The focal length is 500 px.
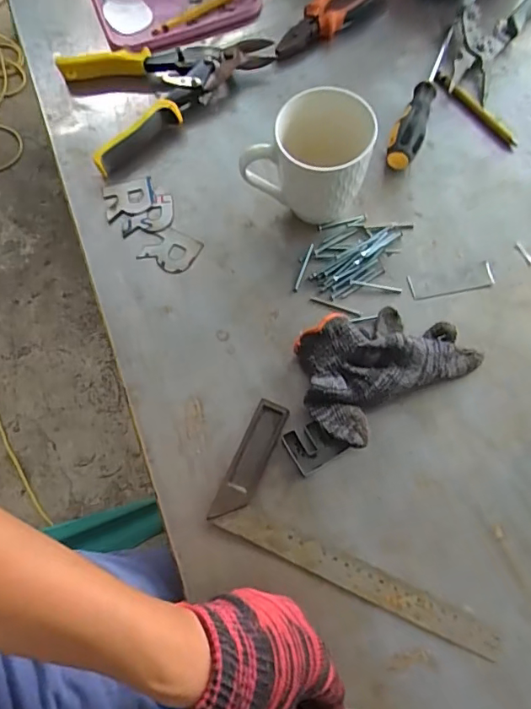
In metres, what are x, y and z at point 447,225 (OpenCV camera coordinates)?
(0.182, -0.129, 0.503)

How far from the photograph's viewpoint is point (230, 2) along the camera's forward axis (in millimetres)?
594

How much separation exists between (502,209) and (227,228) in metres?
0.276

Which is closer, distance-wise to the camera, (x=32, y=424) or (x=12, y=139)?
(x=32, y=424)

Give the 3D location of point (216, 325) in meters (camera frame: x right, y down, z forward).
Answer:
(-0.047, -0.028, 0.479)

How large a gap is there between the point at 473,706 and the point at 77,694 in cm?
29.2

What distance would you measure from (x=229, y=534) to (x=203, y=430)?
0.091 metres

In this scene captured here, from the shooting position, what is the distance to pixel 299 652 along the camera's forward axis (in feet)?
1.059

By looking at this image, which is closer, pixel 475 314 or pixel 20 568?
pixel 20 568

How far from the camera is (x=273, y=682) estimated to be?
30.3 cm

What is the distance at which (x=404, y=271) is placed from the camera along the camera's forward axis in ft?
1.592

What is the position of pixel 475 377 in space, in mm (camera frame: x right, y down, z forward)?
(189, 21, 451)

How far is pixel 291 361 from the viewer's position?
18.14 inches

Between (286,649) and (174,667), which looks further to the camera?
(286,649)

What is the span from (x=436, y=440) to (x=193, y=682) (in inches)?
10.56

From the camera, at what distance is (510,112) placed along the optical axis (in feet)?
1.836

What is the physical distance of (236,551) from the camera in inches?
16.42

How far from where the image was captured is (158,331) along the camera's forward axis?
1.582ft

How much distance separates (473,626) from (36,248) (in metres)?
1.353

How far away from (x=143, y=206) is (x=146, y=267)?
2.77 inches

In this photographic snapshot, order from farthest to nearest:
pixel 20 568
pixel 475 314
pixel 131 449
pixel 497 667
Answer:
1. pixel 131 449
2. pixel 475 314
3. pixel 497 667
4. pixel 20 568

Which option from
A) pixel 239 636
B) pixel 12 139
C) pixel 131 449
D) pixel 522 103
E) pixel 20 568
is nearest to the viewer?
pixel 20 568

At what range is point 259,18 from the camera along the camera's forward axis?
0.594 metres
